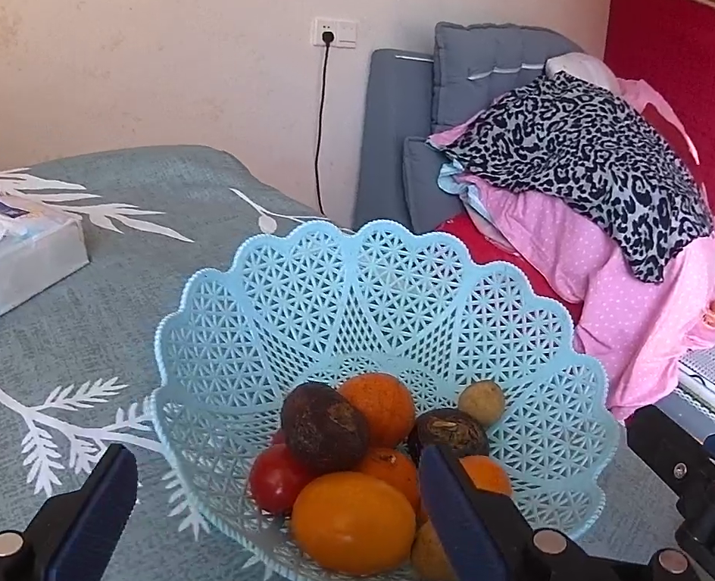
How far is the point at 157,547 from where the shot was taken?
6.21 inches

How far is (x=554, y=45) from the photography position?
1.78 metres

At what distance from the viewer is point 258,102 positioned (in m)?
1.22

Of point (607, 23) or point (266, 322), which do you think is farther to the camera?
point (607, 23)

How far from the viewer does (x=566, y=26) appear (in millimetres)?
2297

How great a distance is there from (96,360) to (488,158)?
52.74 inches

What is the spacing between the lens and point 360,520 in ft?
0.46

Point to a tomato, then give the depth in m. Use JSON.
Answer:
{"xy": [276, 483], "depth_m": 0.163}

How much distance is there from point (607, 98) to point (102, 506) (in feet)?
5.66

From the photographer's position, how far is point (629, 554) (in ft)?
0.59

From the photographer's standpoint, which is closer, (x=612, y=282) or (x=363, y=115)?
(x=612, y=282)

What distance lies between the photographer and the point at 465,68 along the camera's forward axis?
4.553 ft

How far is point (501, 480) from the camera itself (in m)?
0.17

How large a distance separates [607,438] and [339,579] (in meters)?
0.14

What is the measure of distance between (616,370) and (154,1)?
4.750 feet

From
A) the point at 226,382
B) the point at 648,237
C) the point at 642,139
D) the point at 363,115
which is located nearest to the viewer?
the point at 226,382

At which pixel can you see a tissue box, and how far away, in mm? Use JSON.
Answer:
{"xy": [26, 266], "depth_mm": 257}

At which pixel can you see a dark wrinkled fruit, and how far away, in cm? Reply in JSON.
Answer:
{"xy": [325, 429], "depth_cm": 16.4}

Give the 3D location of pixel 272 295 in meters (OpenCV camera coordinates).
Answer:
(-0.048, 0.003, 0.259)

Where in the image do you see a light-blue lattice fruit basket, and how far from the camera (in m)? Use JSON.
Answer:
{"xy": [359, 311], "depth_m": 0.284}

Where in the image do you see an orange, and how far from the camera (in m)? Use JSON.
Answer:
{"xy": [378, 407], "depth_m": 0.199}

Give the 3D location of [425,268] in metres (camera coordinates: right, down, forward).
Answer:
(0.042, -0.014, 0.287)

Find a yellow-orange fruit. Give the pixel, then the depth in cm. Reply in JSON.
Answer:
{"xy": [353, 523], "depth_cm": 13.9}
